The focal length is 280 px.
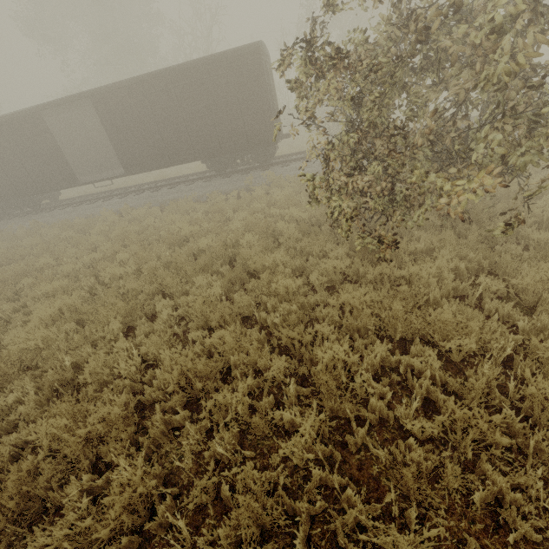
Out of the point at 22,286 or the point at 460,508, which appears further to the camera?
the point at 22,286

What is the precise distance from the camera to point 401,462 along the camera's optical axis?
9.82 ft

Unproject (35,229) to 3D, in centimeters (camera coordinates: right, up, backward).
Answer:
(-1204, 228, -1396)

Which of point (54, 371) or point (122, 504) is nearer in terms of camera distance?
point (122, 504)

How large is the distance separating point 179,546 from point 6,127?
18.9m

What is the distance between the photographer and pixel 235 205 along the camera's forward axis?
10947 mm

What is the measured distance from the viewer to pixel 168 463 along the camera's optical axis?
11.4 ft

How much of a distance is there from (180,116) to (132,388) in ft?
39.7

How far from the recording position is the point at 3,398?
4754mm

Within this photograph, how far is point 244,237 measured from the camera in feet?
27.5

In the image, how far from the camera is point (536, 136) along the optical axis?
433 cm

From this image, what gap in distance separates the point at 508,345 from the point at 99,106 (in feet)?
54.3

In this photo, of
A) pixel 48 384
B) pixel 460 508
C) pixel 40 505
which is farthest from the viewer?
pixel 48 384

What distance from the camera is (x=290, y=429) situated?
140 inches

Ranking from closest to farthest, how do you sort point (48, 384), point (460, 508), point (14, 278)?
1. point (460, 508)
2. point (48, 384)
3. point (14, 278)

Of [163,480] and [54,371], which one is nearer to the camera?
[163,480]

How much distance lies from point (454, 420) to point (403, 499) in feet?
3.69

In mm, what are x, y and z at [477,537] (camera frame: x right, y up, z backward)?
(1818, -2351, -2484)

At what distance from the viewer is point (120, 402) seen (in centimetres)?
382

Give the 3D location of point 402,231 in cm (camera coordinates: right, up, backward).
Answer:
(312, 106, -675)

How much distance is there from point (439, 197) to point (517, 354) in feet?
9.15

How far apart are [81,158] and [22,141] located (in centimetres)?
364

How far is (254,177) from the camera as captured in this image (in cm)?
1365
